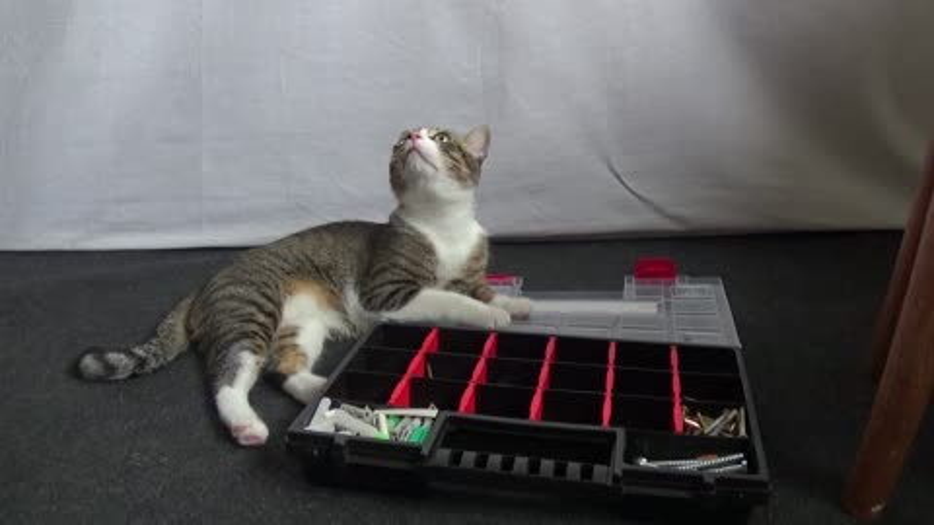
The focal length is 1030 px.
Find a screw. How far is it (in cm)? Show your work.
Location: (711, 463)
Edge pixels: (676, 469), (744, 455)
Size in the image = sqrt((744 - 676)^2 + (469 - 455)^2) = 69 px
Physical size ≈ 5.2 cm
Distance from the camera = focal length * physical size / size in the image = 1030 * 5.2 / 69 = 77.6 cm
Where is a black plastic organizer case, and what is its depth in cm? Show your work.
Location: (543, 415)
Edge pixels: (306, 407), (757, 426)
Size in the image = sqrt((757 - 306)^2 + (426 - 407)^2) = 451 px
Physical size ≈ 38.1 cm
Distance from the camera = focal length * physical size / size in the image = 1030 * 38.1 / 451 = 87.0 cm
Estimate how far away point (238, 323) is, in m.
1.01
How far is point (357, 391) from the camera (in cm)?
92.0
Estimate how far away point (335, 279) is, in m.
1.13
